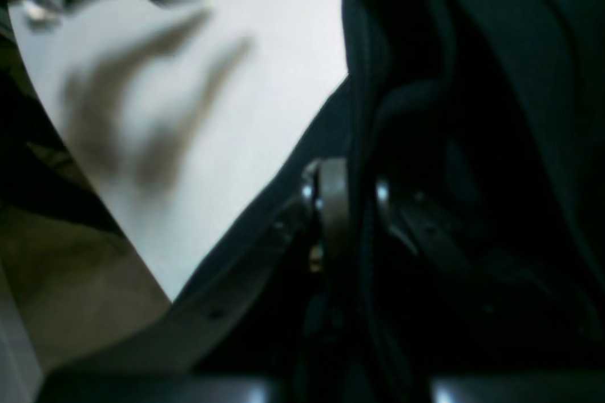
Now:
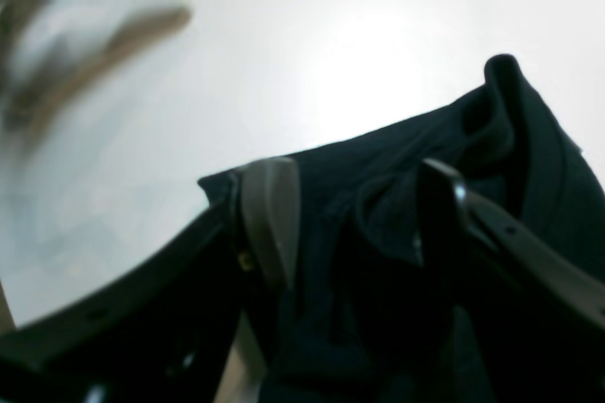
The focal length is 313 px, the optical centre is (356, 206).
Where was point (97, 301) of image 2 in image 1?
on the gripper
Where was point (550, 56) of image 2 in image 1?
out of view
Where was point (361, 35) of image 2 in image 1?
out of view
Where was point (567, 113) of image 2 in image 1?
out of view
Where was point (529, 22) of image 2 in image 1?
out of view
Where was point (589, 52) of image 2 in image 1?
out of view
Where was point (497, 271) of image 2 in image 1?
on the gripper
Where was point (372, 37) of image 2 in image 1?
out of view
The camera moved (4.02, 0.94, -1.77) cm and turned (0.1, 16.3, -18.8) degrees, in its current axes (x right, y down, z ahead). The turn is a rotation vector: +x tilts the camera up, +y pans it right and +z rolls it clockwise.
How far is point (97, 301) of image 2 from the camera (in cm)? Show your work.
Match in image 1: it moves with the camera, so can't triangulate
Depth by eye ~ 5.6 cm
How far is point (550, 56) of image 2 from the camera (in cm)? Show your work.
Match in image 1: out of view, so can't triangulate
Depth by eye ~ 23.6 cm
